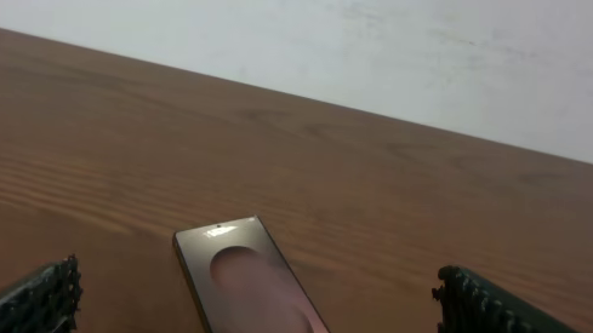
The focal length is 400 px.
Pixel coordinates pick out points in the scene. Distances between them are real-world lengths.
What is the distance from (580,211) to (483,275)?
0.255m

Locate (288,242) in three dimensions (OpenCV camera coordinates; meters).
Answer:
(-0.008, 0.066, 0.348)

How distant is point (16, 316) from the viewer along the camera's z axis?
0.069m

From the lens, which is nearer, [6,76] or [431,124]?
[6,76]

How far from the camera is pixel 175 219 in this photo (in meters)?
0.333

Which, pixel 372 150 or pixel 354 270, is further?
pixel 372 150

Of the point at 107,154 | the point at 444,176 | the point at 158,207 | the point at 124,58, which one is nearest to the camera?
the point at 158,207

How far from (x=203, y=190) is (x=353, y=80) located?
332 millimetres

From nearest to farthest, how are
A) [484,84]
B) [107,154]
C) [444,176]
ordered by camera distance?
[107,154] → [444,176] → [484,84]

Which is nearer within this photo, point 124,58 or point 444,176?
point 444,176

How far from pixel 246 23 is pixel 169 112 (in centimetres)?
18.3

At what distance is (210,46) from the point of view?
1.893 feet

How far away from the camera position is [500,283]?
1.234 feet

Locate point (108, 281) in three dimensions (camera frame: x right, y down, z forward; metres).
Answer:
(-0.131, 0.080, 0.268)

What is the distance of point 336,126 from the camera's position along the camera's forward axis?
560 mm

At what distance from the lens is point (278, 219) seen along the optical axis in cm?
36.8

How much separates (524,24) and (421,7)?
149 millimetres

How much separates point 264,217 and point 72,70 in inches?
13.72

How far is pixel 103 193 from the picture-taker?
1.100ft

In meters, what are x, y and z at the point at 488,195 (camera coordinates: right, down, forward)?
(0.237, 0.036, 0.508)

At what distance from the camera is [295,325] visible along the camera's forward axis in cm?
27.3

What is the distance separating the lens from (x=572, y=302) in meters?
0.383

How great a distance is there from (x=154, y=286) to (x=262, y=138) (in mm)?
247
